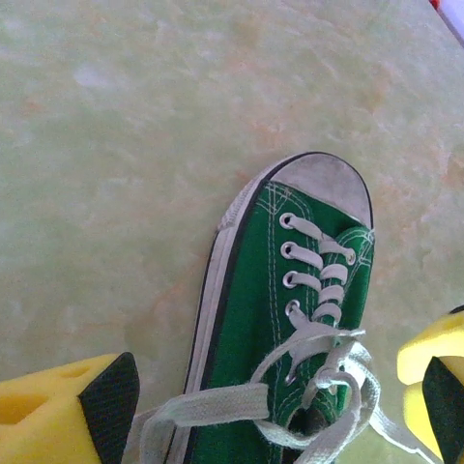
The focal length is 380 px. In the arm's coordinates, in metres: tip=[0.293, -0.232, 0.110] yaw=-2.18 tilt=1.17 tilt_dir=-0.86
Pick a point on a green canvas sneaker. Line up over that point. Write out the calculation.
Green canvas sneaker: pixel (310, 280)
Going straight down, the gripper lands at: (172, 405)
Error right in the image ≈ 0.048 m
Error up in the image ≈ 0.055 m
Image right, in the arm's axes = (cos(yaw), sin(yaw)) = (cos(-2.18), sin(-2.18)) = (-0.572, -0.820)
Image up, in the arm's axes = (-sin(yaw), cos(yaw)) = (0.820, -0.572)
Move = error right × image right + error up × image up = 0.048 × (-0.572, -0.820) + 0.055 × (0.820, -0.572) = (0.018, -0.071) m
Goal = tip + move = (0.293, -0.232) + (0.018, -0.071) = (0.311, -0.303) m
Distance to move = √(0.018² + (-0.071)²) = 0.073 m
Lined up to begin with (within 0.02 m)? 0.073 ≥ 0.02, so no
